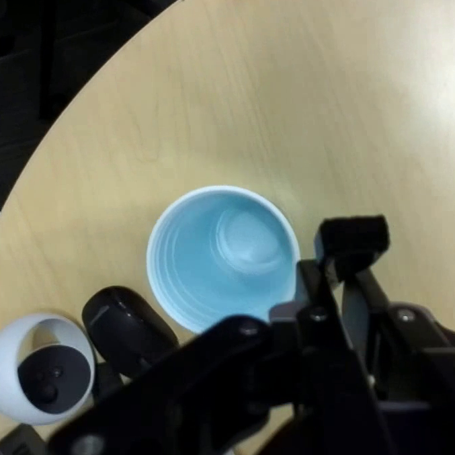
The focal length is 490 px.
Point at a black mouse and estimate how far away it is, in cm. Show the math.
Location: (132, 336)
Edge pixels: (98, 351), (152, 308)
Size in the image = sqrt((152 - 98)**2 + (351 - 308)**2) = 69 px
Physical size ~ 5.8 cm
Distance = focal length * physical size / size in the image = 490 * 5.8 / 69 = 41.2 cm
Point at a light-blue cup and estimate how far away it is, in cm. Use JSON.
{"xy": [224, 255], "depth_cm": 40.7}
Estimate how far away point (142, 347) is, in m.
0.419
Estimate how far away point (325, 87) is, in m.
0.394
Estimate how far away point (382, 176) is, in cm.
39.6
